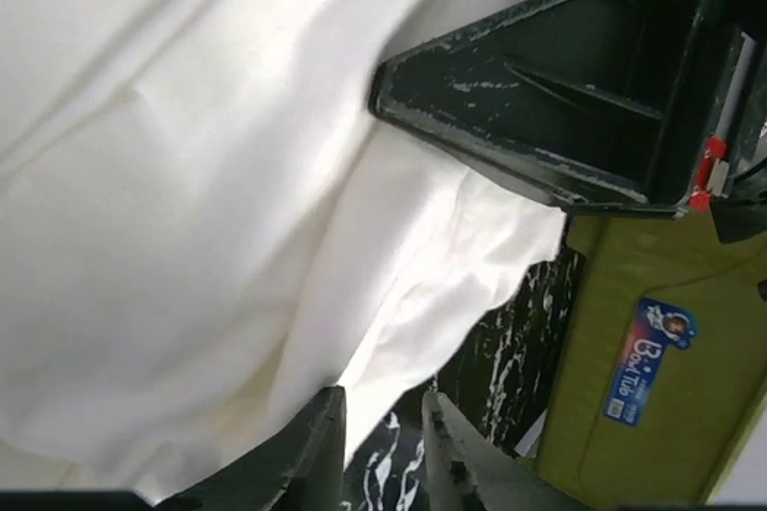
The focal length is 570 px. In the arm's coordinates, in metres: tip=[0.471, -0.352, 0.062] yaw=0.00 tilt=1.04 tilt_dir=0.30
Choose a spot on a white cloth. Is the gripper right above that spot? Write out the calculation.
White cloth: pixel (178, 235)
Spot straight below the gripper: (297, 364)
Error right in the picture ≈ -0.024 m
Error up in the picture ≈ 0.048 m
Picture right, in the arm's axes = (cos(yaw), sin(yaw)) = (cos(0.00), sin(0.00)) = (1.000, 0.000)
Picture up, in the arm's axes = (-sin(yaw), cos(yaw)) = (0.000, 1.000)
Move = error right · picture right + error up · picture up = -0.024 · (1.000, 0.000) + 0.048 · (0.000, 1.000) = (-0.024, 0.048) m
New position = tip + move = (0.471, -0.352) + (-0.024, 0.048) = (0.447, -0.304) m
Distance to move = √((-0.024)² + 0.048²) = 0.054 m
Lined up (within 0.02 m)? 0.054 ≥ 0.02, so no
